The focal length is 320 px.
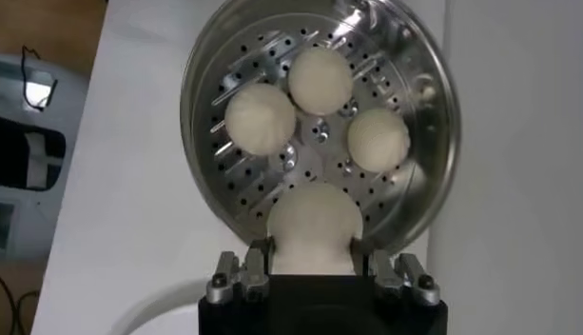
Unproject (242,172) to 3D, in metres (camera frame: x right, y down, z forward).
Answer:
(-0.056, 0.006, 0.360)

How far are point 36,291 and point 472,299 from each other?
1322 millimetres

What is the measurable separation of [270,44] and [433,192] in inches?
10.11

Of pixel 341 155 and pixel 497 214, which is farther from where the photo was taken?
pixel 497 214

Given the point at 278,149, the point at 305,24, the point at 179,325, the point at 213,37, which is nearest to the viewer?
the point at 213,37

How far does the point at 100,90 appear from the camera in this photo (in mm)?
479

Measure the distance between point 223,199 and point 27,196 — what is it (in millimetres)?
855

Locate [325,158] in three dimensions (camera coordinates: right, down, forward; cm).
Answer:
(4.2, -1.1, 38.9)

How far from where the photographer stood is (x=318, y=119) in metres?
0.388

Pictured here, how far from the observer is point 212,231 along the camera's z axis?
1.604 ft

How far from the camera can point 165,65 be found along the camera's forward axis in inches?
19.91

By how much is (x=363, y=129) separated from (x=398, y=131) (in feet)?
0.127

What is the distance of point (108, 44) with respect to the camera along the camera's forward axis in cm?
49.0

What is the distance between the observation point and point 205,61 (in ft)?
1.043

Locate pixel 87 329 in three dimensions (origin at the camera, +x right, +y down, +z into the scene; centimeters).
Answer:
(-28.1, 22.4, 43.3)

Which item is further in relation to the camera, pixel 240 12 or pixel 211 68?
pixel 211 68

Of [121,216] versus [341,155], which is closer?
[341,155]

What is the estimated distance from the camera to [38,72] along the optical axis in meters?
0.960

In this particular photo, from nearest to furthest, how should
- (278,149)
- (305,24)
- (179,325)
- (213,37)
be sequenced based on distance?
(213,37) → (278,149) → (305,24) → (179,325)

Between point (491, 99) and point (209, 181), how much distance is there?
0.465 meters

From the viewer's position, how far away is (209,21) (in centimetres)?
29.6

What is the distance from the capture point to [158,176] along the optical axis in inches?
18.95

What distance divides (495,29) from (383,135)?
13.53 inches
